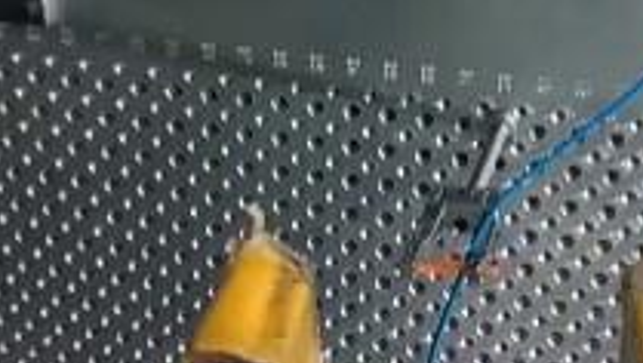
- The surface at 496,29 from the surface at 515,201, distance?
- 9.4 centimeters
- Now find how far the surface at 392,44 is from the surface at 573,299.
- 17.1 centimeters
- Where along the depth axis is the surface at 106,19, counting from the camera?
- 51.6 centimeters
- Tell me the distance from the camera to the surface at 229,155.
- 52.6 centimeters
